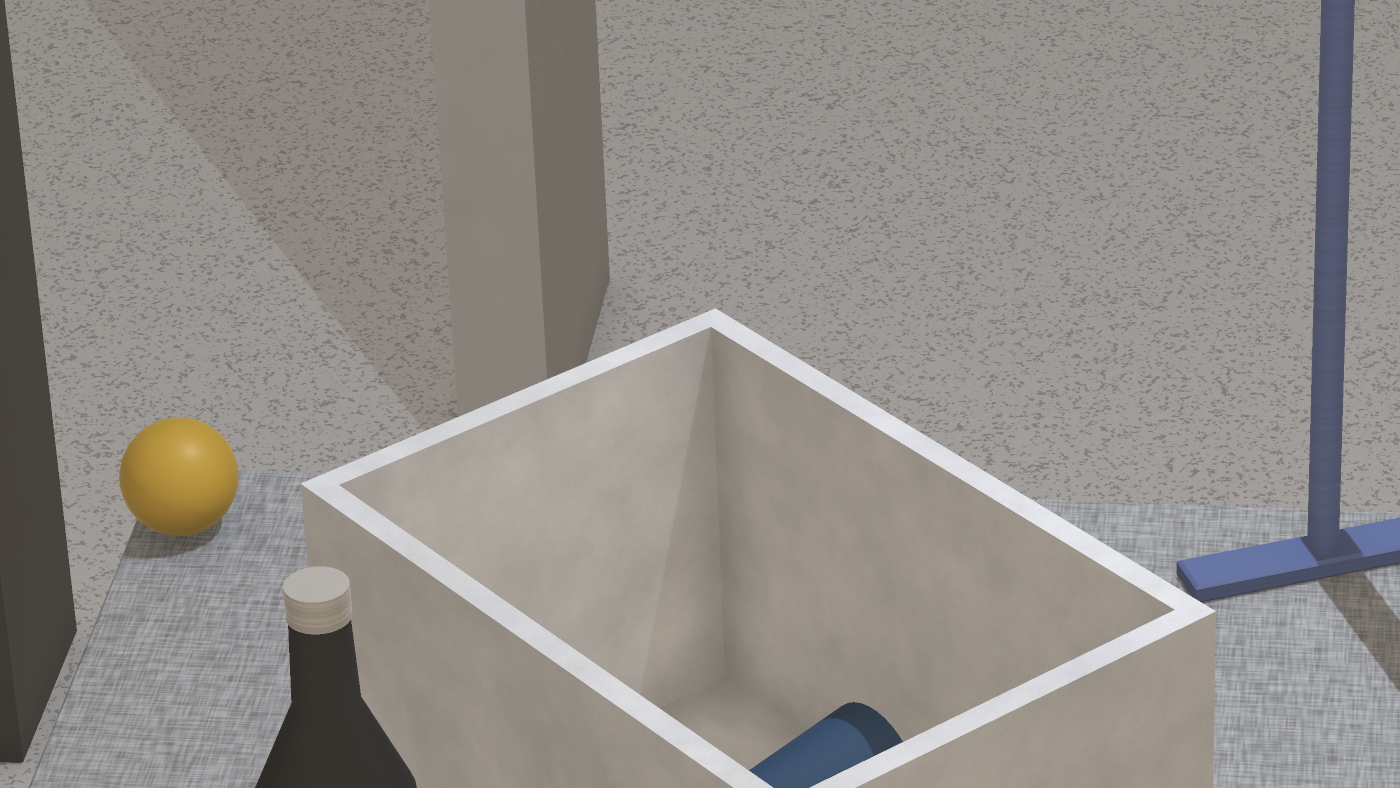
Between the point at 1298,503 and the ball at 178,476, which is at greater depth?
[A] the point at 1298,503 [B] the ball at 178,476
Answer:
[A] the point at 1298,503
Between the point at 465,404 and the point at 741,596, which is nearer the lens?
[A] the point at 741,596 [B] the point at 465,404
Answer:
[A] the point at 741,596
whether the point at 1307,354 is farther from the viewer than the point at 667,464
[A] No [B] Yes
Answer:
[B] Yes
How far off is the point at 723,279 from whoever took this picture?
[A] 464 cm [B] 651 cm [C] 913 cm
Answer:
[A] 464 cm
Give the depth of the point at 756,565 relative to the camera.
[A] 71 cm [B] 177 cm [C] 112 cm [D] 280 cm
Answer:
[D] 280 cm
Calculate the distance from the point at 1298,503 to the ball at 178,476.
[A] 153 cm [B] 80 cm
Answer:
[A] 153 cm
